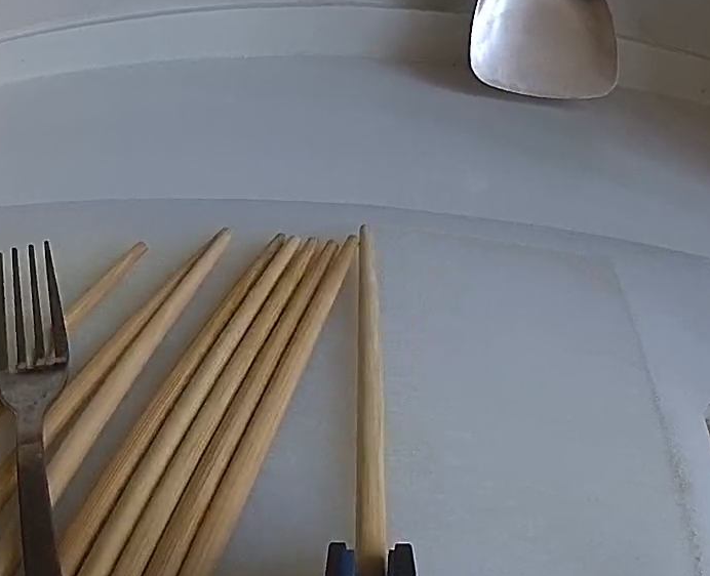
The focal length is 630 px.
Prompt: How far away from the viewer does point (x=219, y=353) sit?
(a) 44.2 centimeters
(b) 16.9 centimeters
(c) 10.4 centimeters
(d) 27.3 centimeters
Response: (b)

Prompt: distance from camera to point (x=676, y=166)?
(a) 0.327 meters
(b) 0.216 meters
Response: (a)

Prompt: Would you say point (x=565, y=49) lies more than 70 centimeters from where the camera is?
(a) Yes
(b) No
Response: (b)

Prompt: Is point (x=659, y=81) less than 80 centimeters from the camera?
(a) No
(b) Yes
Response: (b)

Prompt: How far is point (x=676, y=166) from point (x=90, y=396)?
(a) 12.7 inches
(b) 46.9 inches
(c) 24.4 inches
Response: (a)

